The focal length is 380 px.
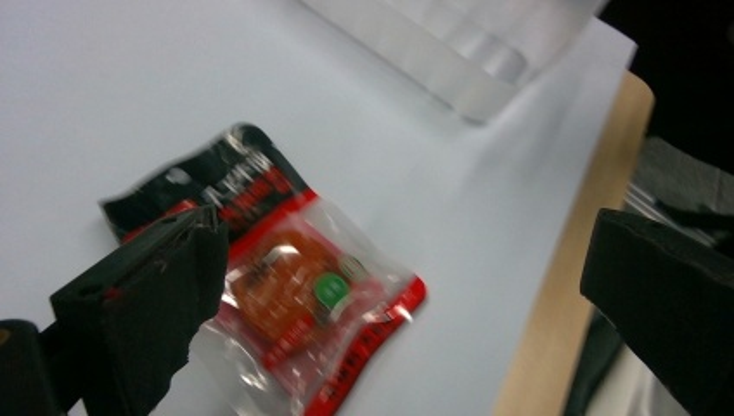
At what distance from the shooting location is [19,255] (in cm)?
18.7

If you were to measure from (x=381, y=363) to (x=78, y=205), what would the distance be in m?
0.188

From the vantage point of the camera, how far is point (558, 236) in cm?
27.6

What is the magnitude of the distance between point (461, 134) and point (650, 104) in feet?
0.901

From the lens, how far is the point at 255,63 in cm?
28.1

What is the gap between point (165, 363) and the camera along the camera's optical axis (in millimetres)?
69

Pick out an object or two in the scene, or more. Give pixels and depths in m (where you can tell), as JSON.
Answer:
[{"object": "packet", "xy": [303, 295], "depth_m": 0.188}, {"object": "tray", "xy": [468, 52]}]

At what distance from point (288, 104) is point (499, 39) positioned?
22.8 cm

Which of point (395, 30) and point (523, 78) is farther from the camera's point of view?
point (523, 78)

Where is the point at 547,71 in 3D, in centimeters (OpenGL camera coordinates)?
(17.6, 13.3, -36.4)

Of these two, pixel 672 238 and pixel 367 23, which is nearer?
pixel 672 238

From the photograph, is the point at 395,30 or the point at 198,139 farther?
the point at 395,30

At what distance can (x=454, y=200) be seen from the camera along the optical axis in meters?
0.268

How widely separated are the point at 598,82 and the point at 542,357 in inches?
11.21

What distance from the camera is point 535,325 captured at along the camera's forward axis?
260 millimetres

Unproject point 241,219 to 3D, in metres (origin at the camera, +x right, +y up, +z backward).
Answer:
(-0.070, -0.006, -0.208)

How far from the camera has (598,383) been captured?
271 mm

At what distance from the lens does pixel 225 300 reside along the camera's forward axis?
0.183m
